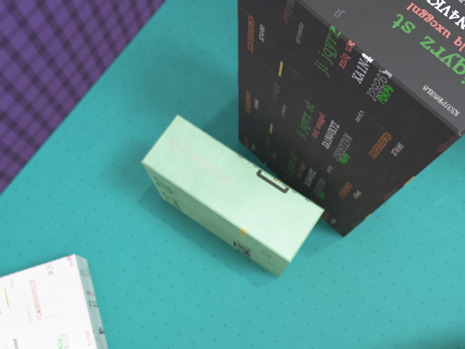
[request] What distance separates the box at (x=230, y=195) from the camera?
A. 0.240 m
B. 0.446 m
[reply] A
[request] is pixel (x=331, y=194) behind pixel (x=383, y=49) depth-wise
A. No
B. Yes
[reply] B
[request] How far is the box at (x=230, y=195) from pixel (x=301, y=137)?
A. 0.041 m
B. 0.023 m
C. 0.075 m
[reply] A
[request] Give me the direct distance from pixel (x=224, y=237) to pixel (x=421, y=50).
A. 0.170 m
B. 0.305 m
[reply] A
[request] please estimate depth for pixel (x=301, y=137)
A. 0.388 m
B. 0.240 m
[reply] B
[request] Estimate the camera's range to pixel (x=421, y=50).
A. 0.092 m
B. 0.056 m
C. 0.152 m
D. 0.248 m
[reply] C
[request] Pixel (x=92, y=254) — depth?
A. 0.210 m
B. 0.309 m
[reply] B
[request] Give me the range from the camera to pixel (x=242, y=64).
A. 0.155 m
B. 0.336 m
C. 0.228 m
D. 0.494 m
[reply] C
